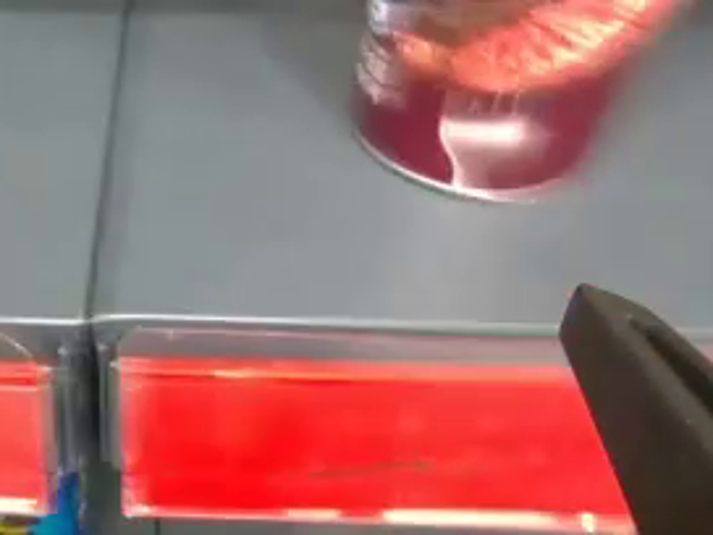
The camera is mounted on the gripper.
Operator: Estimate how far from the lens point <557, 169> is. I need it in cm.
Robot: 23.7 centimeters
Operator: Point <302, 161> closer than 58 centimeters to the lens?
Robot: yes
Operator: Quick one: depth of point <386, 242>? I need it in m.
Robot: 0.220 meters
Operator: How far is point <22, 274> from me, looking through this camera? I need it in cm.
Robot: 19.5 centimeters
